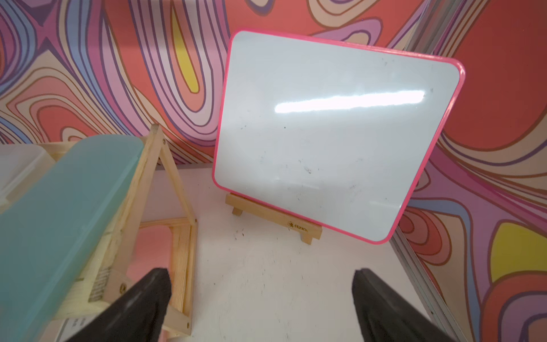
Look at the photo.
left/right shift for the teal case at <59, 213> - Left 16.4 cm
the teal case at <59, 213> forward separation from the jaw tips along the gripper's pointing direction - 5.8 cm
